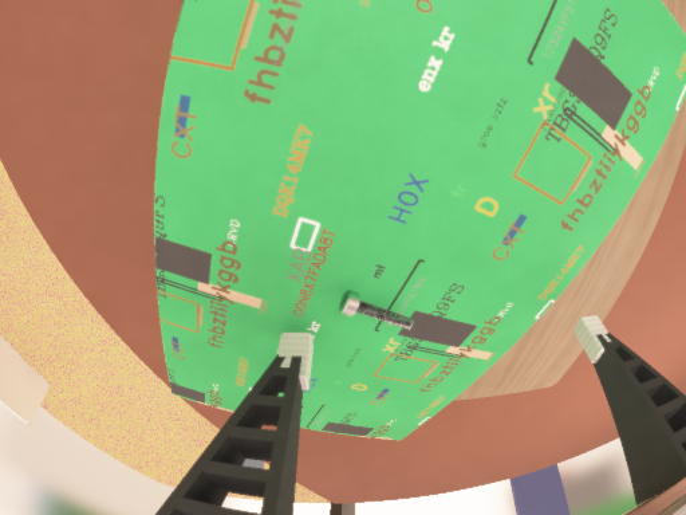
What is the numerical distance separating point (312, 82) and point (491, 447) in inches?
21.76

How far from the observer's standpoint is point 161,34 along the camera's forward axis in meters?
0.112

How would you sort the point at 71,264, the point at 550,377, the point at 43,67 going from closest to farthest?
the point at 43,67 → the point at 71,264 → the point at 550,377

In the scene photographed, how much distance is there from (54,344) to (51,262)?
88.2 cm

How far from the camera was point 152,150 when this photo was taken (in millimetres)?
149

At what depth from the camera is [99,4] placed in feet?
0.311

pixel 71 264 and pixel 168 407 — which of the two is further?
pixel 168 407

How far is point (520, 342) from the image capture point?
243mm

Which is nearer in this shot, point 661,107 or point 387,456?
point 661,107

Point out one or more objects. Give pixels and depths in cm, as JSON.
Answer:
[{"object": "box", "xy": [393, 185], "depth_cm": 7.7}, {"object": "bolt", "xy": [355, 305], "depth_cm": 9.3}]

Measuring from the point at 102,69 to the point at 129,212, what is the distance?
0.092 metres

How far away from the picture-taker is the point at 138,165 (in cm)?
15.4

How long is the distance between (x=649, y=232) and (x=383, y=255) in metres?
0.247

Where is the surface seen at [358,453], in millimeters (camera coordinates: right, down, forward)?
(22, 284, 404)

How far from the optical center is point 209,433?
6.335 feet

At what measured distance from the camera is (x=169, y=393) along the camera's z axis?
158.2 centimetres

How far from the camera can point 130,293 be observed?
0.216 metres

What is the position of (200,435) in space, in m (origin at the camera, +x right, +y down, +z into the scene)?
(-1.066, 1.326, 1.974)
